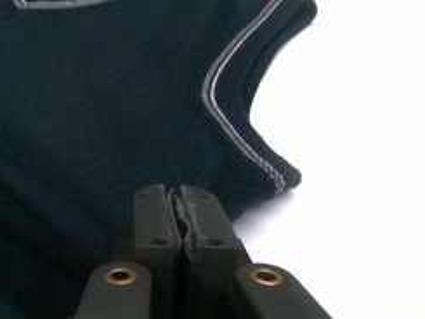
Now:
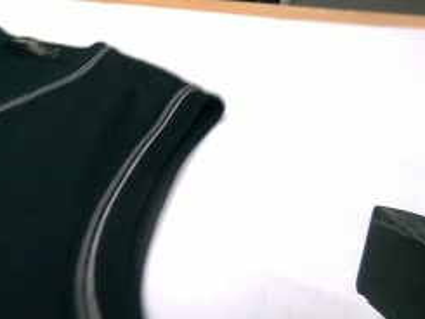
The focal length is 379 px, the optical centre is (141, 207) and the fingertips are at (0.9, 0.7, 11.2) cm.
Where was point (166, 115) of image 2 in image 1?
[266, 11]
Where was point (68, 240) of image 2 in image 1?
[190, 79]
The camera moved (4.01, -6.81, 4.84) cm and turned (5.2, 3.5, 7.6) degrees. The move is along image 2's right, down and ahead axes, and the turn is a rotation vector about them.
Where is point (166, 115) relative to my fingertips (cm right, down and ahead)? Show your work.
Same point in image 1: (266, 11)
Lens distortion: small
Without the rotation = (266, 11) rotated by (-5.2, -3.5, -7.6) degrees = (213, 43)
Disparity in y = 43 - 115 = -72 px
Pixels from centre = 43 - 207 = -164 px
Depth = (focal length * move down - pixels from centre * move ahead) / disparity = (379 * (-6.81) - (-164) * 4.84) / (-72) = (-2580.99 - (-793.76)) / (-72) = -1787.23 / (-72) = 24.8 cm
Right of the camera = (x - centre x) * depth / focal length = (166 - 141) * 24.8 / 379 = 1.6 cm
Down from the camera = (y - centre y) * depth / focal length = (115 - 207) * 24.8 / 379 = -6.0 cm
Offset = (right, down, depth) - fingertips = (1.6, -6.0, 24.8) - (0.9, 0.7, 11.2) = (0.7, -6.7, 13.6) cm
Between the fingers? no
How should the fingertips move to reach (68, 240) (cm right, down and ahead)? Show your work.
Same point in image 1: (190, 79)
Lens distortion: small
Without the rotation = (190, 79) rotated by (-5.2, -3.5, -7.6) degrees = (151, 113)
Disparity in y = 113 - 240 = -127 px
Pixels from centre = 113 - 207 = -94 px
Depth = (focal length * move down - pixels from centre * move ahead) / disparity = (379 * (-6.81) - (-94) * 4.84) / (-127) = (-2580.99 - (-454.96)) / (-127) = -2126.03 / (-127) = 16.7 cm
Right of the camera = (x - centre x) * depth / focal length = (68 - 141) * 16.7 / 379 = -3.2 cm
Down from the camera = (y - centre y) * depth / focal length = (240 - 207) * 16.7 / 379 = 1.5 cm
Offset = (right, down, depth) - fingertips = (-3.2, 1.5, 16.7) - (0.9, 0.7, 11.2) = (-4.1, 0.8, 5.5) cm
Between the fingers? no
